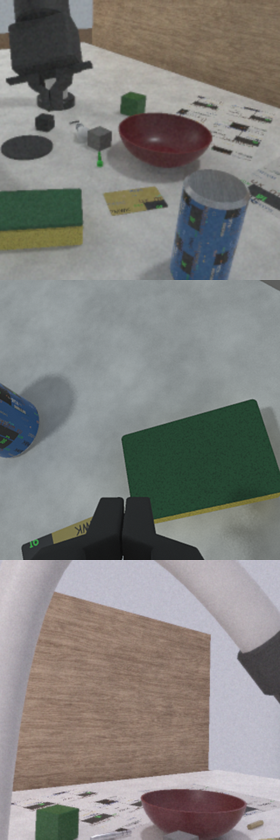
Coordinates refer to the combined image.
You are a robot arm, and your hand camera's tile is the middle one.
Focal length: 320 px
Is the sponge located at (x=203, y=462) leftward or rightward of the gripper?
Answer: Right
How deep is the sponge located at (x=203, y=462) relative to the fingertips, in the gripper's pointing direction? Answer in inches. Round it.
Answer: Approximately 4 inches
